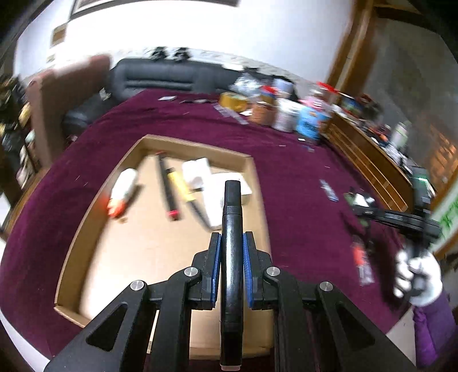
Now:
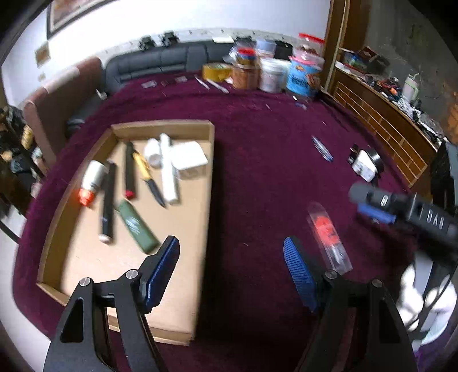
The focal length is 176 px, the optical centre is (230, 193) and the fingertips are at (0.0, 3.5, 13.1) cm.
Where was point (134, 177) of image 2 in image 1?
[170, 195]
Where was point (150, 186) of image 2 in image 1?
[190, 207]
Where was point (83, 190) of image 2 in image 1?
[113, 199]
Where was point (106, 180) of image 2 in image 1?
[137, 193]
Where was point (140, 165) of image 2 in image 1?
[178, 184]
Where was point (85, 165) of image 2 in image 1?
[114, 172]
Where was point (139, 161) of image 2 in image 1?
[177, 180]
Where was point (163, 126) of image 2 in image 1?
[200, 148]
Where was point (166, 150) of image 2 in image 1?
[206, 174]
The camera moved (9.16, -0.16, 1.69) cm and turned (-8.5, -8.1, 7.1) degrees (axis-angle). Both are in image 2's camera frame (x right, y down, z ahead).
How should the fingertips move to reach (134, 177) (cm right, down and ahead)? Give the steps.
Same point in image 1: (170, 195)
Lens distortion: too large to triangulate
Depth: about 22.9 cm
Right of the camera: about -14.0 cm
Down from the camera: about -2.3 cm
From the fingertips = (right, down, depth) - fingertips = (-14.0, -2.3, 22.9) - (0.0, 3.5, 13.1) = (-14.0, -5.8, 9.8) cm
Between the fingers? no
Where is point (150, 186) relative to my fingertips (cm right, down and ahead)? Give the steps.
Same point in image 1: (190, 207)
Lens distortion: too large to triangulate
Depth: about 22.2 cm
Right of the camera: about -10.8 cm
Down from the camera: about -1.0 cm
From the fingertips = (right, down, depth) - fingertips = (-10.8, -1.0, 22.2) - (0.0, 3.5, 13.1) = (-10.8, -4.5, 9.1) cm
Between the fingers? no
